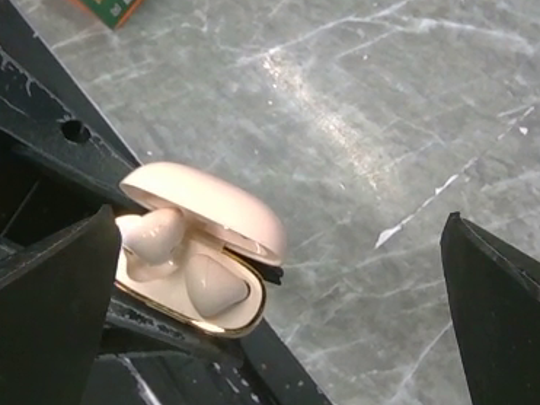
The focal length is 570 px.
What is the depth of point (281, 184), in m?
0.473
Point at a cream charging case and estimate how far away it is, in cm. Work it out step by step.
Pixel: (230, 223)
Endpoints: (164, 312), (220, 180)
Apparent size = sqrt((220 - 164)**2 + (312 - 180)**2) = 143 px
True size ~ 4.3 cm
Depth = focal length * true size / apparent size = 570 * 4.3 / 143 = 17.1 cm
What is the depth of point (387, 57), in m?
0.488
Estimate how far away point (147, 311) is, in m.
0.173
